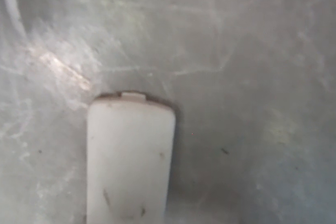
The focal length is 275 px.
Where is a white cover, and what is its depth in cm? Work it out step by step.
Position in the image: (130, 184)
Endpoints: (86, 180), (167, 190)
Size in pixels = √((167 − 86)² + (190 − 180)²) = 82 px
True size ≈ 2.5 cm
Depth = focal length × true size ÷ size in pixels = 275 × 2.5 ÷ 82 = 8.4 cm
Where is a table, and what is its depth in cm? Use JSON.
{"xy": [331, 83], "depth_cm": 7.2}
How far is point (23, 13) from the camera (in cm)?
7.0
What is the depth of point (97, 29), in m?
0.071
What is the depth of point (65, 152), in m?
0.087
